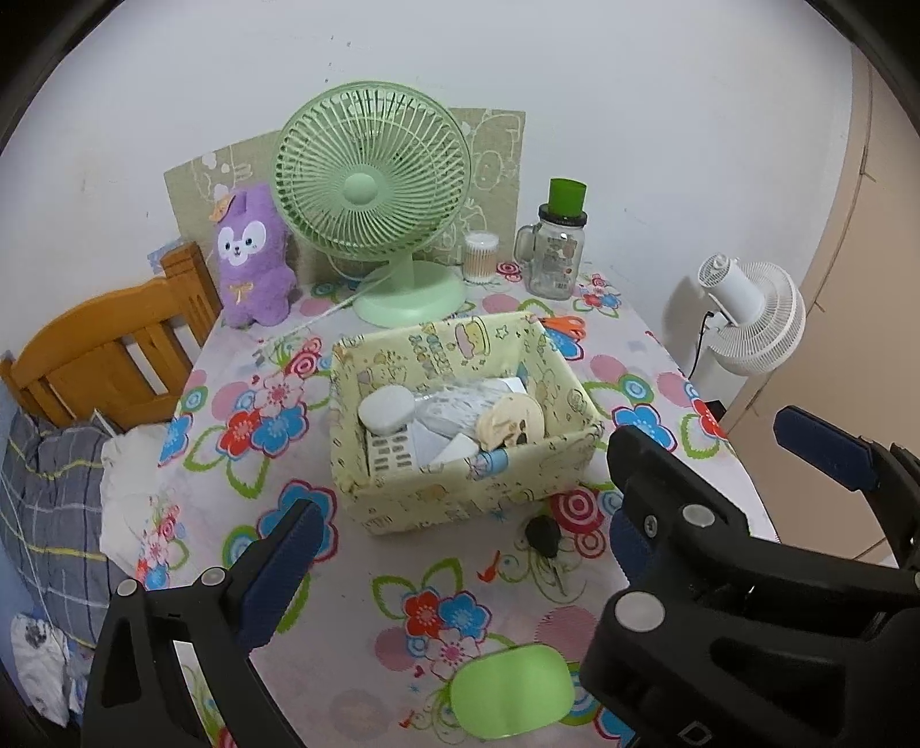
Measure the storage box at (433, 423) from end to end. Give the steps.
Real size ≈ 19.8 cm
Edges: (331, 442), (587, 395)
Size in the image = √((587 - 331)² + (442 - 395)²) = 260 px
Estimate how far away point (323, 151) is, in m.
0.254
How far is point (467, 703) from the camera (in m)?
0.192
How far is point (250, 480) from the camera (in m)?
0.319
